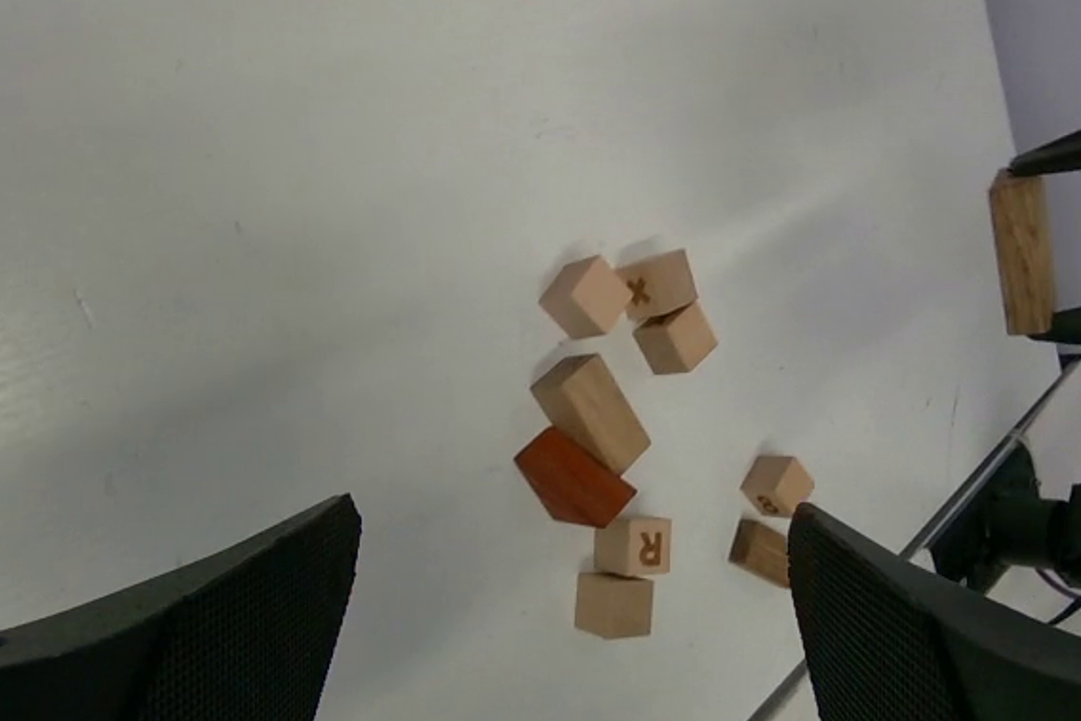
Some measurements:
Once the picture is rotated 180 degrees, which would have the smaller top-origin y pixel value, the red-brown block at (573,486) or the plain cube at (587,297)?
The red-brown block.
With scissors working up from the picture's bottom, which of the plain cube at (587,297) or the red-brown block at (573,486) do they reach first?
The red-brown block.
